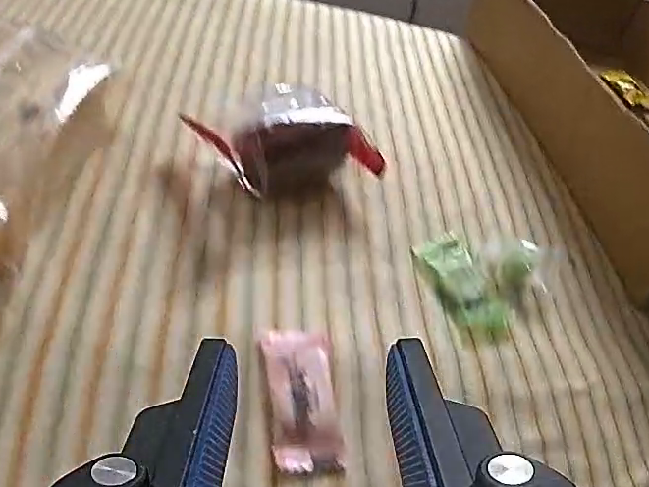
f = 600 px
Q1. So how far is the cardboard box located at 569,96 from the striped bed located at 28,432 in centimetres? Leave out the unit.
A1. 29.0

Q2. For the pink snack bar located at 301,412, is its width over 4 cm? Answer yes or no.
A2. no

